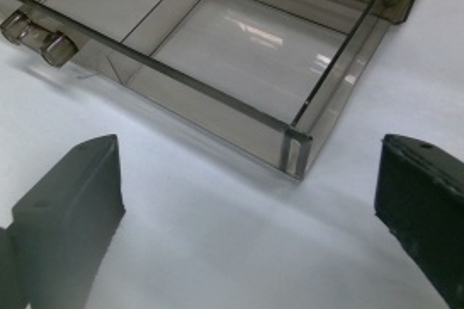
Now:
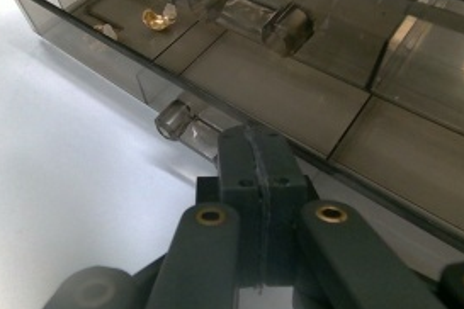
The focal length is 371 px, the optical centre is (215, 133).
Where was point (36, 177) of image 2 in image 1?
out of view
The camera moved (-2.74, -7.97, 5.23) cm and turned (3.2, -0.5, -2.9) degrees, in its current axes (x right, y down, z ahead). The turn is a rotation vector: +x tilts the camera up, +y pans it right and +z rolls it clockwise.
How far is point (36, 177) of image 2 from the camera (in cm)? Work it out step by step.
Same point in image 1: out of view, so can't triangulate
Estimated depth: about 13.8 cm
